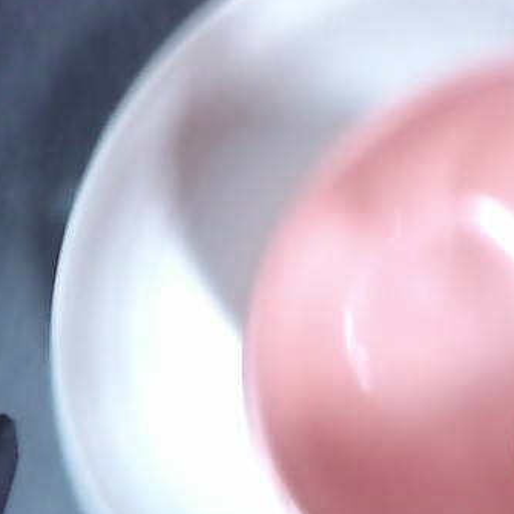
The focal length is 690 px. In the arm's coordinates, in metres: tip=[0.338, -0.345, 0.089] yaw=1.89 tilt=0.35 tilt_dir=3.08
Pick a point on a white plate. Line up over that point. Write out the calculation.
White plate: pixel (384, 2)
Spot straight below the gripper: (264, 406)
Offset right in the picture ≈ 0.030 m
Offset up in the picture ≈ 0.089 m
Picture right, in the arm's axes = (cos(yaw), sin(yaw)) = (cos(1.89), sin(1.89)) = (-0.314, 0.949)
Picture up, in the arm's axes = (-sin(yaw), cos(yaw)) = (-0.949, -0.314)
Move = offset right · picture right + offset up · picture up = 0.030 · (-0.314, 0.949) + 0.089 · (-0.949, -0.314) = (-0.094, 0.001) m
Target = tip + move = (0.338, -0.345) + (-0.094, 0.001) = (0.244, -0.344) m
Distance to move = √((-0.094)² + 0.001²) = 0.094 m
Lined up before the move (within 0.02 m)? 0.094 ≥ 0.02, so no
